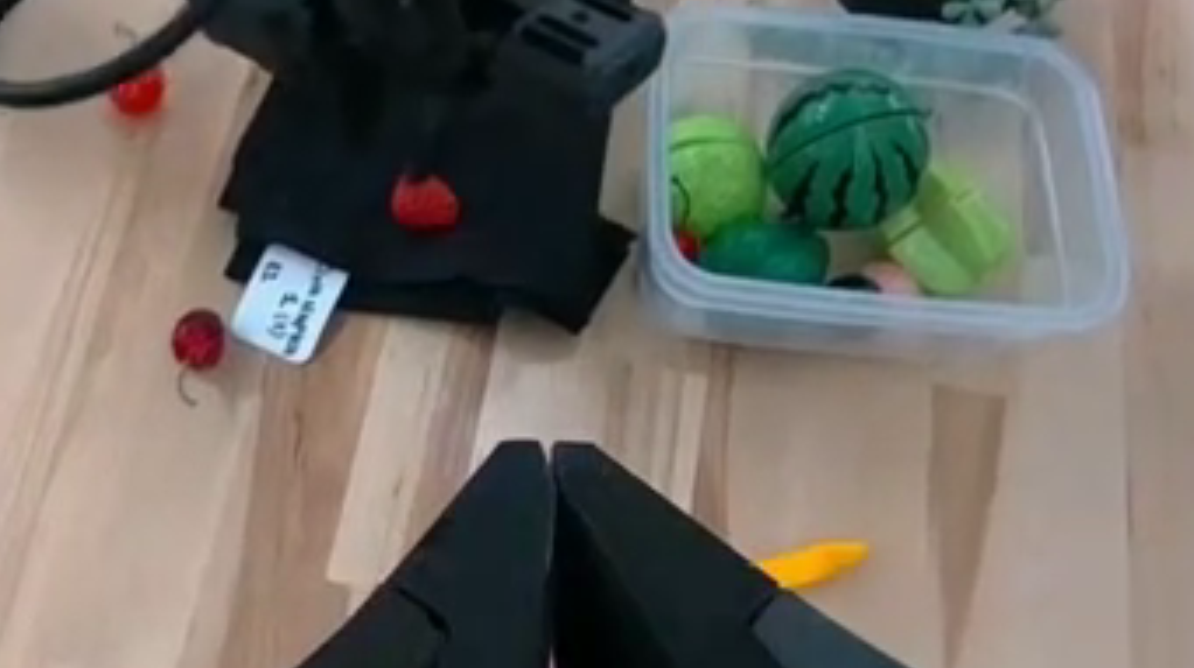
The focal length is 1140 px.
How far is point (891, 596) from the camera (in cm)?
43.8
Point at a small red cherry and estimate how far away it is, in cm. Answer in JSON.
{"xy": [201, 340], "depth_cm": 44.6}
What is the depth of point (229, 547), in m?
0.43
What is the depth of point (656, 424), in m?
0.46
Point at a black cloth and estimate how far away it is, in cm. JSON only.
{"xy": [530, 257], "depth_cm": 46.1}
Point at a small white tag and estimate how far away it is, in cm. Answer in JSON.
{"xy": [295, 288], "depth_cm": 46.4}
